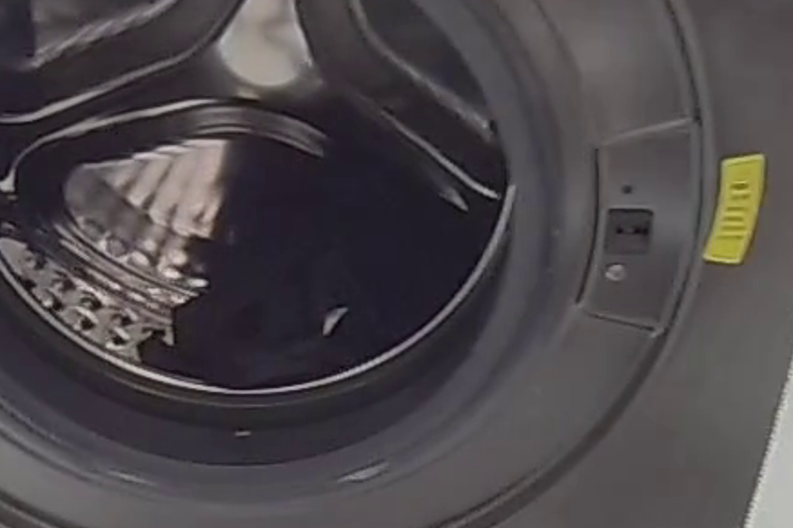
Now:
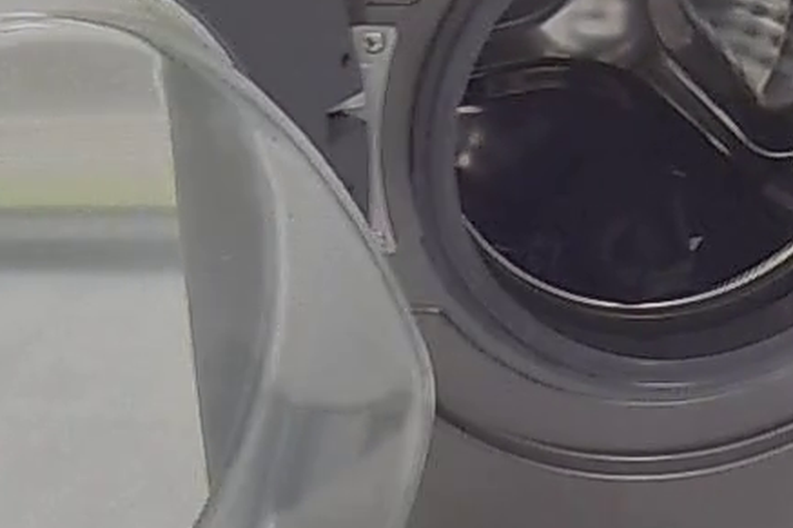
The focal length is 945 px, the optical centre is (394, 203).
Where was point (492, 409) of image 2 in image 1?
[60, 508]
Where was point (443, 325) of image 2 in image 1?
out of view
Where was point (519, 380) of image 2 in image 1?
[73, 479]
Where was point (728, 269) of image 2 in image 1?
[358, 351]
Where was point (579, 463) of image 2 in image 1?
out of view
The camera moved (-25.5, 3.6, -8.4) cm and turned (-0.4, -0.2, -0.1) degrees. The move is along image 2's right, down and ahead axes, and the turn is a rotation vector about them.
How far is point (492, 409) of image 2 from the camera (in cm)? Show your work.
In image 1: (60, 508)
Lens distortion: too large to triangulate
Estimated depth ≈ 57.9 cm
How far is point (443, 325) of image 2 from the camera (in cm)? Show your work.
In image 1: out of view, so can't triangulate
Estimated depth ≈ 55.5 cm
